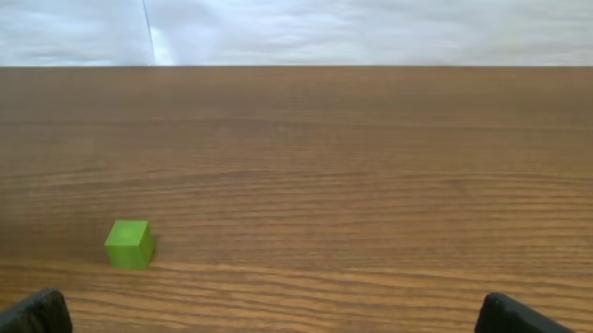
At what distance from the camera does the green cube appear?
1) 8.2 inches 2) 18.7 inches 3) 12.4 inches
3
how far is the green cube off the gripper centerline, left or right?
1) right: 4.3 inches 2) left: 4.3 inches
2
